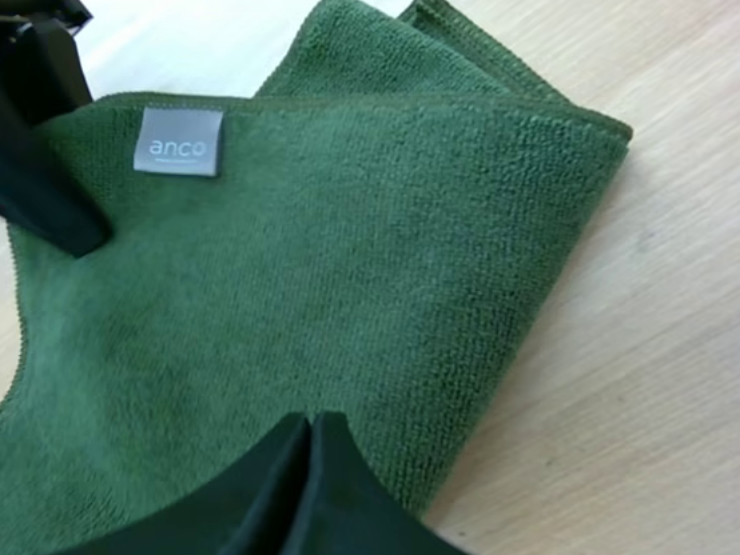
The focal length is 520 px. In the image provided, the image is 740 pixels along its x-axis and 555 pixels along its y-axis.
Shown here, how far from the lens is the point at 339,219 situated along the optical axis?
0.162 metres

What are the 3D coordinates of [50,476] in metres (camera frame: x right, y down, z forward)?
(-0.114, 0.071, 0.182)

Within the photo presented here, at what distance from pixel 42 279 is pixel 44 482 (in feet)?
0.262

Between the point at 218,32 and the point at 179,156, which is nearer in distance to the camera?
the point at 179,156

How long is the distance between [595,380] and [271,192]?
12.1cm

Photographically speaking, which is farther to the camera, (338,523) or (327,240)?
(327,240)

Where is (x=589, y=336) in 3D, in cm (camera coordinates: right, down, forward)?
(7.0, 1.9, 16.3)

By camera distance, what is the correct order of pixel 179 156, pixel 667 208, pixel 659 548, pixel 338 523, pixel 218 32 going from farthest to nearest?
pixel 218 32 → pixel 179 156 → pixel 667 208 → pixel 659 548 → pixel 338 523

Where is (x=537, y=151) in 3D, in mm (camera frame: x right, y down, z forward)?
(47, -35, 144)

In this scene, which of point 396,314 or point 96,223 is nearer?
point 396,314

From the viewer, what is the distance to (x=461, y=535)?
15.8 cm

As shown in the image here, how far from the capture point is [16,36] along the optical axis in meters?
0.190

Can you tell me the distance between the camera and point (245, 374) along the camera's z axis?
0.539 ft

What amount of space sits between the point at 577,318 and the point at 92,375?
0.171 meters

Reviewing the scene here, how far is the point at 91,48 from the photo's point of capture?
300mm

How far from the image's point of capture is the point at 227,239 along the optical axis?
180mm

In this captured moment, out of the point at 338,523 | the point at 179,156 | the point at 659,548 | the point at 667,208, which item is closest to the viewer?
the point at 338,523

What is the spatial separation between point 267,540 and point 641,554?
0.408 ft

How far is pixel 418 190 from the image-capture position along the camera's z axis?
151mm

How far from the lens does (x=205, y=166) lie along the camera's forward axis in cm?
19.5

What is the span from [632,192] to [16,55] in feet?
0.738

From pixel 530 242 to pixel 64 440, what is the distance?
0.574ft

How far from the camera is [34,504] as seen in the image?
0.587 feet
